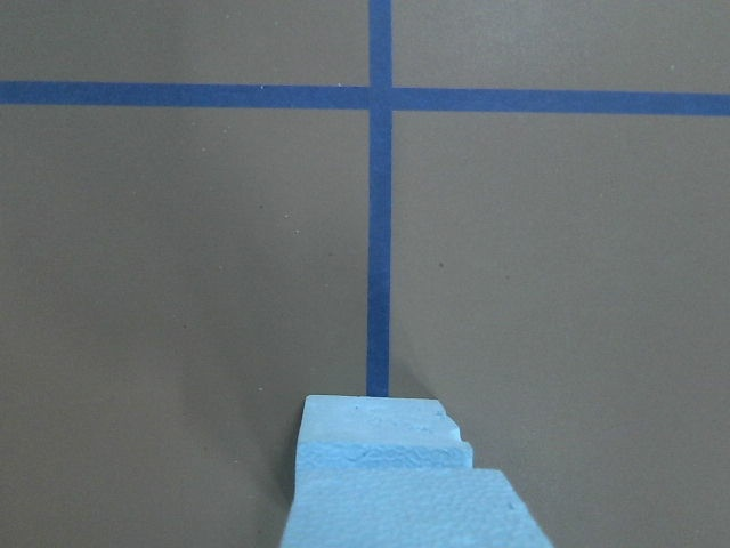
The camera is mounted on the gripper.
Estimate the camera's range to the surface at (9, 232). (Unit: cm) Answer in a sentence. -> The z-distance from the camera to the surface at (9, 232) is 22.6 centimeters.
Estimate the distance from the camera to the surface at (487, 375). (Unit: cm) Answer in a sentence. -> The surface at (487, 375) appears at a camera distance of 23.4 centimeters.
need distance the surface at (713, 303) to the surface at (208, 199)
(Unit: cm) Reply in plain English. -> Straight-line distance, the surface at (713, 303) to the surface at (208, 199): 22.8 centimeters.
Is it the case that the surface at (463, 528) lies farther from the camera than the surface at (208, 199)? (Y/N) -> N
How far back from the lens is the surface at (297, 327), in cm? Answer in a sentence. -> The depth of the surface at (297, 327) is 23.1 centimeters.
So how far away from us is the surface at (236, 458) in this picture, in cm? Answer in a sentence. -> From where the picture was taken, the surface at (236, 458) is about 23.1 centimeters away.
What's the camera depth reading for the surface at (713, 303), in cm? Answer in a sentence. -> The distance between the lens and the surface at (713, 303) is 23.6 centimeters.
